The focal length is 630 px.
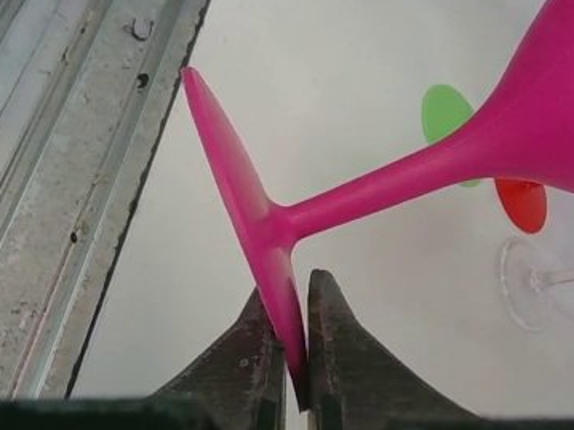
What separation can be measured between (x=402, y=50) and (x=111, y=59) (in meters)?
0.222

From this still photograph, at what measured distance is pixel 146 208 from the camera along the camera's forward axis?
26.0cm

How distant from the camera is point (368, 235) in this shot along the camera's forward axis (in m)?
0.348

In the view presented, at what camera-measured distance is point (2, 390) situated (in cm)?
20.6

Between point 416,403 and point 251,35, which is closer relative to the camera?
point 416,403

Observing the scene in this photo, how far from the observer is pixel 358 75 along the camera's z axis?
38.2 cm

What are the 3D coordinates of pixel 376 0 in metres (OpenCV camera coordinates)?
(0.061, -0.145, 0.419)

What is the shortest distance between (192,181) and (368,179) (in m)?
0.169

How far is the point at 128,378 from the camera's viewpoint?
0.235 metres

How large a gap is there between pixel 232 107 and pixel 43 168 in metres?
0.102

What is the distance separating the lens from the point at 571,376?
45.8cm

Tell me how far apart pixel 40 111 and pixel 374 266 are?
0.189 metres

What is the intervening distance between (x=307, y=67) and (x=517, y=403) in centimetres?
25.2

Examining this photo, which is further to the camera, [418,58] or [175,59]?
[418,58]

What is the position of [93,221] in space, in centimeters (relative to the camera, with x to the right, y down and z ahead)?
(-7.4, 0.2, 24.3)

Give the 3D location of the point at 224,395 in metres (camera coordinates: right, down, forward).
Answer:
(-0.008, 0.023, 0.079)

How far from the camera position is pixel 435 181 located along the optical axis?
0.396ft

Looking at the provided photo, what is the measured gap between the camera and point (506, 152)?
118mm

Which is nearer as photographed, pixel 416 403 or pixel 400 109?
pixel 416 403

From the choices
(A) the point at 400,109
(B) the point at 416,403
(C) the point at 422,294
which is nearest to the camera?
(B) the point at 416,403

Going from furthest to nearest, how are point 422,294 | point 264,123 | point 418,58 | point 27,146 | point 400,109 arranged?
point 418,58 > point 400,109 > point 422,294 > point 264,123 > point 27,146

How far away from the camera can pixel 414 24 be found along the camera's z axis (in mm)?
442

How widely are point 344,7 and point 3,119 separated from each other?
0.234 metres
